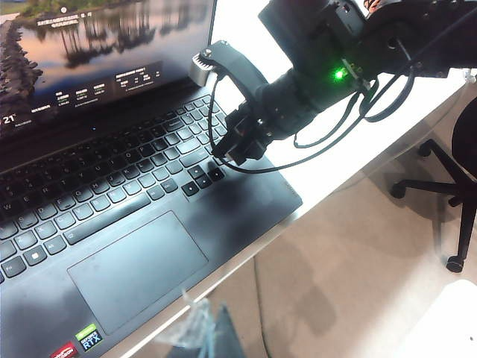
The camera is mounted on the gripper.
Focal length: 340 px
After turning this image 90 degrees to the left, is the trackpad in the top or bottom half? bottom
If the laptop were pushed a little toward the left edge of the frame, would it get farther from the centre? yes
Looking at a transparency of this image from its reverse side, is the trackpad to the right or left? right
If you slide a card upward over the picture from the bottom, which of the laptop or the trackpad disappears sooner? the trackpad
